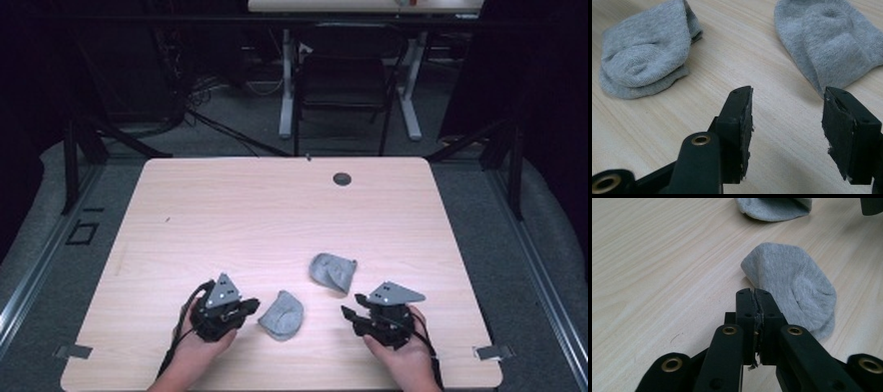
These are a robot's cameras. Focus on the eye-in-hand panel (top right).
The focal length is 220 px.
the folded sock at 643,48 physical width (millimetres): 87
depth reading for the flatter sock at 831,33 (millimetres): 146
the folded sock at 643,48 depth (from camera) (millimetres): 171
